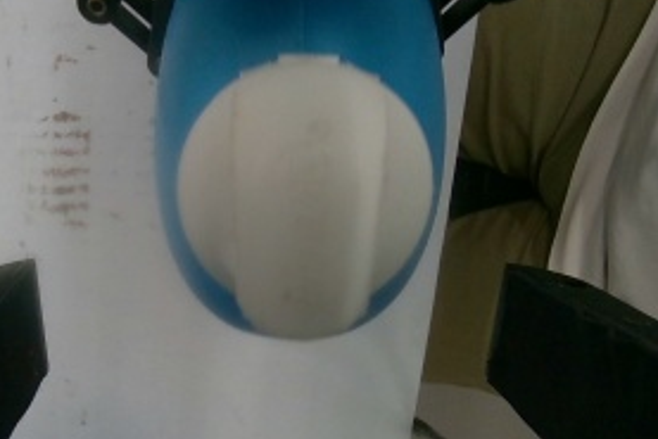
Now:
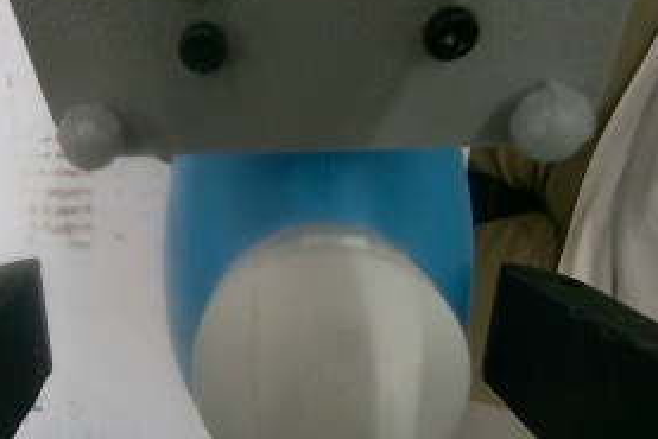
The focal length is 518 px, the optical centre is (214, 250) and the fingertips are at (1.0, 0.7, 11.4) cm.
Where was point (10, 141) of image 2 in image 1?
[8, 121]
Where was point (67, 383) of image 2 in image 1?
[62, 360]
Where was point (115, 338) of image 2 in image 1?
[110, 316]
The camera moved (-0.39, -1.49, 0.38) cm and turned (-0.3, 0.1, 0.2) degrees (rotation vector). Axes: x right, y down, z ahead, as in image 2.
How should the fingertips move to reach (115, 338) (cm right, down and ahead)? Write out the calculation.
Match in image 1: (110, 316)
Lens distortion: small
Without the rotation = (110, 316) rotated by (0.3, -0.1, -0.2) degrees = (109, 314)
Shift in y = 314 − 338 = -24 px
Pixels from centre = 314 − 250 = 64 px
Depth = (focal length × move down − pixels from centre × move ahead) / shift = (518 × (-1.49) − 64 × 0.38) / (-24) = (-771.82 − 24.32) / (-24) = -796.14 / (-24) = 33.2 cm
Right of the camera = (x − centre x) × depth / focal length = (115 − 214) × 33.2 / 518 = -6.3 cm
Down from the camera = (y − centre y) × depth / focal length = (338 − 250) × 33.2 / 518 = 5.6 cm
Offset = (right, down, depth) − fingertips = (-6.3, 5.6, 33.2) − (1.0, 0.7, 11.4) = (-7.3, 4.9, 21.8) cm
Is that point where the fingertips would close? no
